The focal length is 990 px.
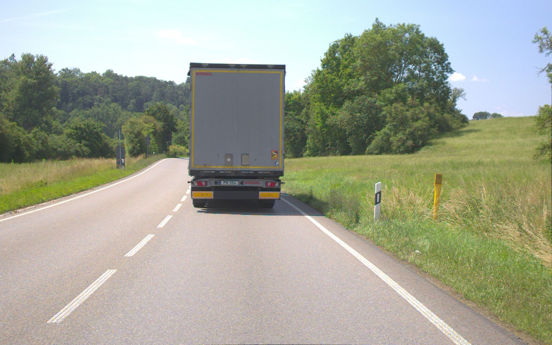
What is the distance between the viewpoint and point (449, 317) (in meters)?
9.51

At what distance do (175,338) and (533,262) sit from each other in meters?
6.35

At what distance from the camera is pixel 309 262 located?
14.3m

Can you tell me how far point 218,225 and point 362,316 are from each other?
12.2 metres

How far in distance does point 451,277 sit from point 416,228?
225 inches

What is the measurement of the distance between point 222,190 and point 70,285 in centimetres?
1449

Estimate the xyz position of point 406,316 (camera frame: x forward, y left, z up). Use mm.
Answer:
(9495, -1270, -1417)

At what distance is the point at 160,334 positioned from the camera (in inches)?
334

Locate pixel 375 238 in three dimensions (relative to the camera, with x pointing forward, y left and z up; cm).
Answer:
(1865, -193, -130)

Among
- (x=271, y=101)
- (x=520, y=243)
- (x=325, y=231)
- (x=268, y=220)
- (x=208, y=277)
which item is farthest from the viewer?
(x=271, y=101)

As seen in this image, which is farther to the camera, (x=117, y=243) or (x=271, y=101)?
(x=271, y=101)

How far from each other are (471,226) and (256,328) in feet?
33.3

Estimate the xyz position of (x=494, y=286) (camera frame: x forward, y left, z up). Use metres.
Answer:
(11.34, -2.54, -1.34)

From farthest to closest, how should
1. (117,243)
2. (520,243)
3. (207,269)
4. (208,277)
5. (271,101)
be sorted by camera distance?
(271,101)
(117,243)
(520,243)
(207,269)
(208,277)

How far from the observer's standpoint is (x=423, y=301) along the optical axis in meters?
10.5

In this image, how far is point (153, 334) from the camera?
27.9 feet

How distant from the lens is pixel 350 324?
9.09m

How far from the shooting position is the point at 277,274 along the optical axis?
12706mm

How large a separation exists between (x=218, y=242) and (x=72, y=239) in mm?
2589

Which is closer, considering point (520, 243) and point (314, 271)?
point (314, 271)

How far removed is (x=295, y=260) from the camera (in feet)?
47.9

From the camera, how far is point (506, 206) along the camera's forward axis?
18.4 m
